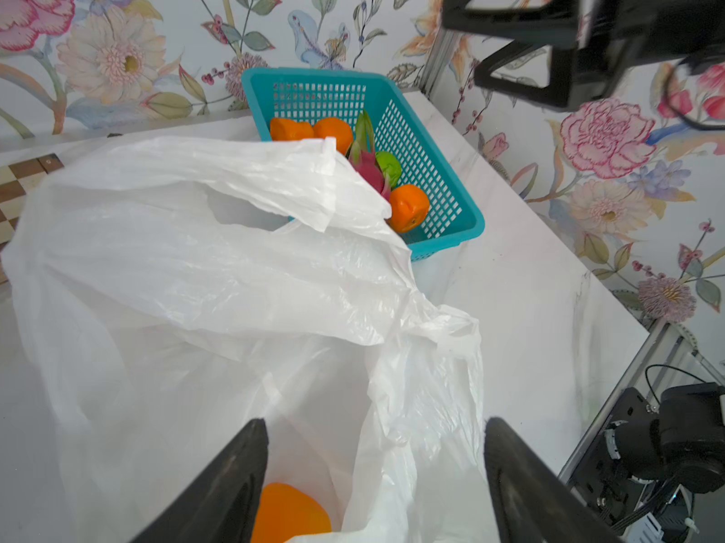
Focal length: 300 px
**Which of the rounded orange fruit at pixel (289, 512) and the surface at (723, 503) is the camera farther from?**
surface at (723, 503)

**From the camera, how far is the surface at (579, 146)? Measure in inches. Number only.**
23.1

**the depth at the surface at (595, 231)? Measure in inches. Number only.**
24.3

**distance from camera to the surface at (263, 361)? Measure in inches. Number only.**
14.3

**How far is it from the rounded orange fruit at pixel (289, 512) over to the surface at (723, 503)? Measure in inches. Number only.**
23.0

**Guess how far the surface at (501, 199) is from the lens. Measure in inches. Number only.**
24.7

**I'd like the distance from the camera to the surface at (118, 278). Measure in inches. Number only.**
6.5

